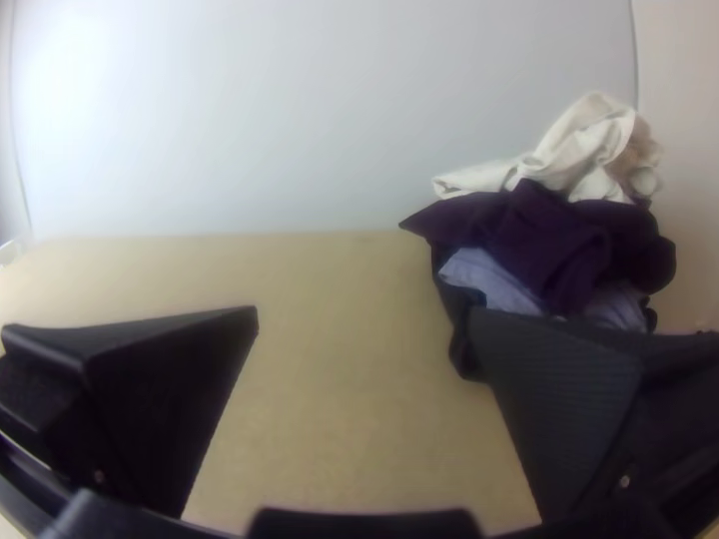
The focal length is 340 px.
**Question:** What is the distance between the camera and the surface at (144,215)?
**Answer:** About 72.6 centimeters

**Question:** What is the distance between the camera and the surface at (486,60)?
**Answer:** About 50.8 centimeters

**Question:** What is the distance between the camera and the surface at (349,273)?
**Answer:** About 43.8 centimeters

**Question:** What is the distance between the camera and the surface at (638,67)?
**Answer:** About 45.1 centimeters

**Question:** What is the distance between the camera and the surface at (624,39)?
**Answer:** About 42.9 centimeters

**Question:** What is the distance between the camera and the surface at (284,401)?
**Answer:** About 25.4 centimeters

